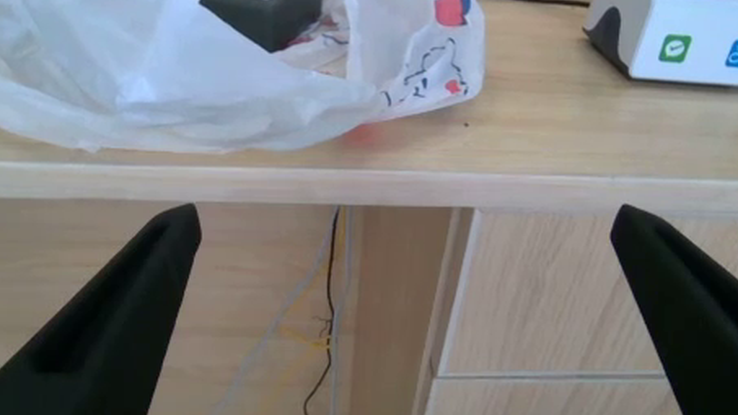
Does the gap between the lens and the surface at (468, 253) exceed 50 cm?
No
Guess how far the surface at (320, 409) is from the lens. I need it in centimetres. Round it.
Roughly 103 cm from the viewpoint.
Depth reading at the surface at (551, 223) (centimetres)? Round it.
28 cm from the camera.
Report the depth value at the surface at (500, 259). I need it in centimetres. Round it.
30 cm from the camera.
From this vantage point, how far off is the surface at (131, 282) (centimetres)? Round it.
Around 10 cm.
